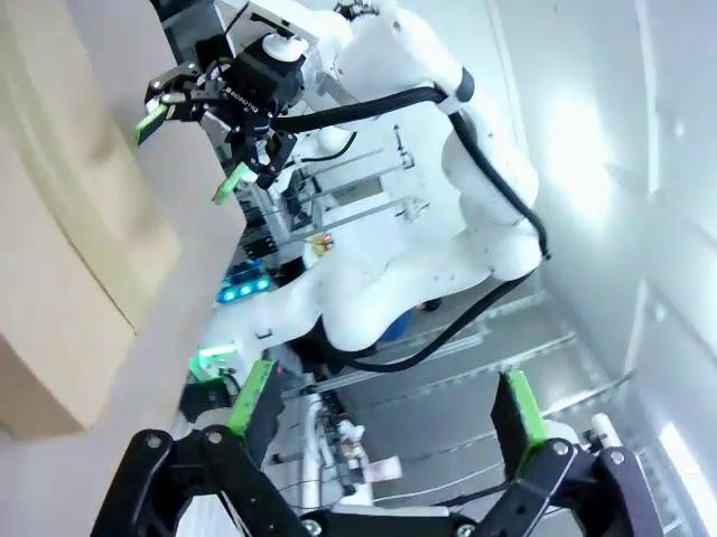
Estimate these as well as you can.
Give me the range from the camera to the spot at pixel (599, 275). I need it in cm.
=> 267.0 cm
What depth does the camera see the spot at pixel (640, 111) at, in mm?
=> 1642 mm
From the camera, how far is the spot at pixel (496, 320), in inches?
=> 148.7 in
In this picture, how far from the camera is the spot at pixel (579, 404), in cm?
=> 296.2 cm
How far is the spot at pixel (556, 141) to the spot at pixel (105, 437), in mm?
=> 3111 mm
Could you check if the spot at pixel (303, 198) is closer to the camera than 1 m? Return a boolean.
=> False
